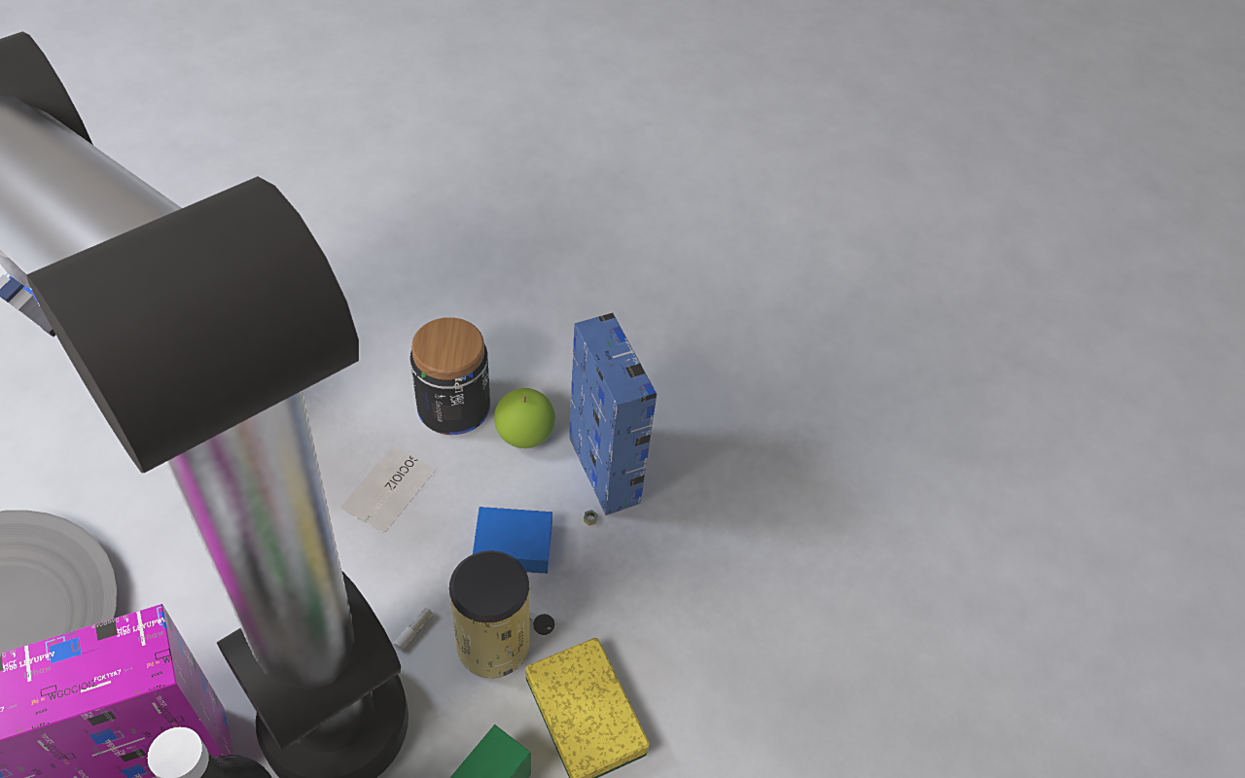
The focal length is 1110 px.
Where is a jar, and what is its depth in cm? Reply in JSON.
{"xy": [450, 375], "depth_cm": 106.8}
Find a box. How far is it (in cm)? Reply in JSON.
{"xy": [515, 535], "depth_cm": 105.3}
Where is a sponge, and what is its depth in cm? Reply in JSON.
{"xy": [586, 711], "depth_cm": 95.5}
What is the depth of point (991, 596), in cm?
107.6
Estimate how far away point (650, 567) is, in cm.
107.1
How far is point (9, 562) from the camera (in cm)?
102.6
